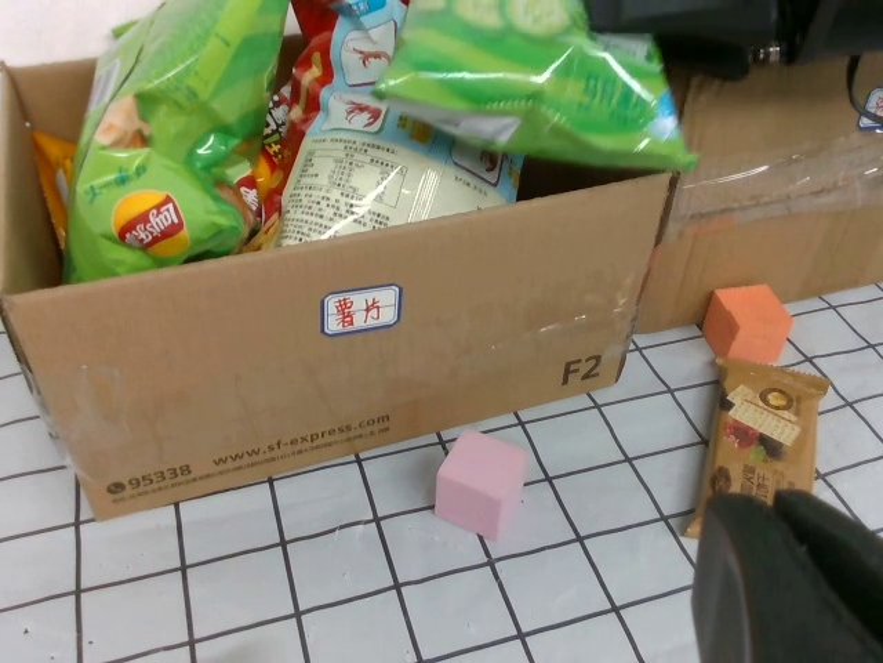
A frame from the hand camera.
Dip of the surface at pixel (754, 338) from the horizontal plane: 89 deg
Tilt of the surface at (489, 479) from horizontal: 2 deg
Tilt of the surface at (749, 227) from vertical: 4 deg
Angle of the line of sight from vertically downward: 48 deg
